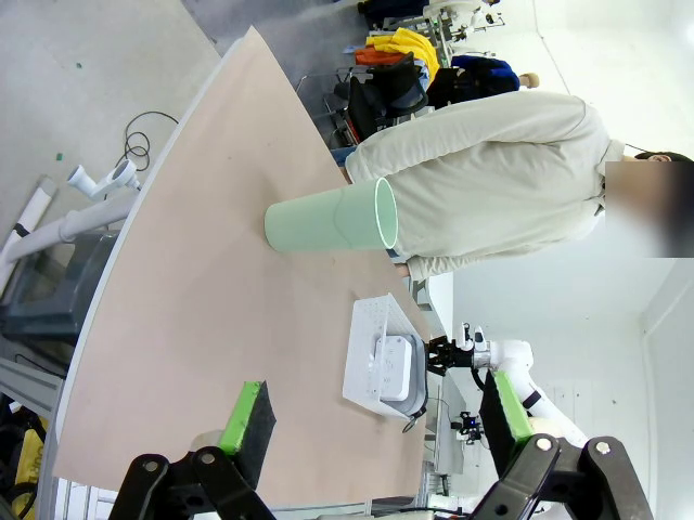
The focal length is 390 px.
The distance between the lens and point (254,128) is 49 centimetres.
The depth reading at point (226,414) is 40 centimetres.
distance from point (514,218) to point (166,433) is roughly 84 centimetres
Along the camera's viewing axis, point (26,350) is 80 centimetres out.
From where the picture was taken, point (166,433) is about 32 centimetres away.
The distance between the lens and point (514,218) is 88 centimetres.
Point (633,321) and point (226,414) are 364 centimetres apart.
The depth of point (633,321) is 289 centimetres.
